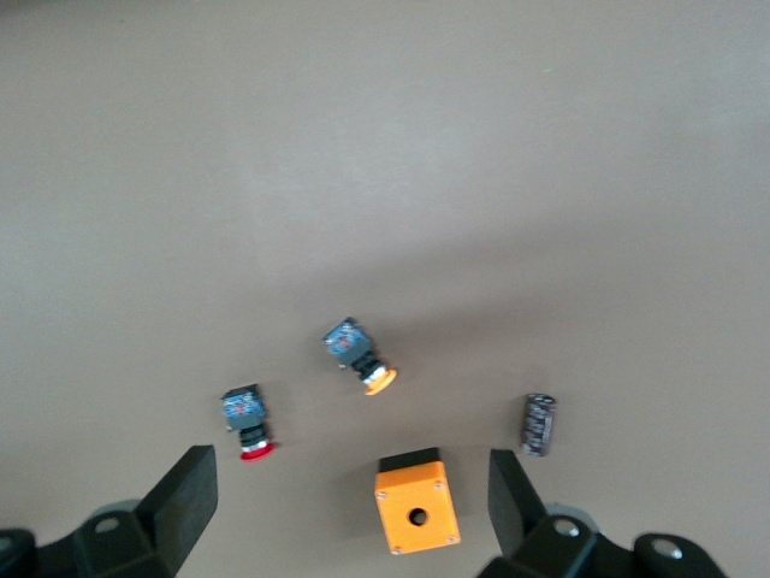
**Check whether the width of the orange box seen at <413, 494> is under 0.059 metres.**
No.

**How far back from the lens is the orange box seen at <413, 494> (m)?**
0.474 metres.

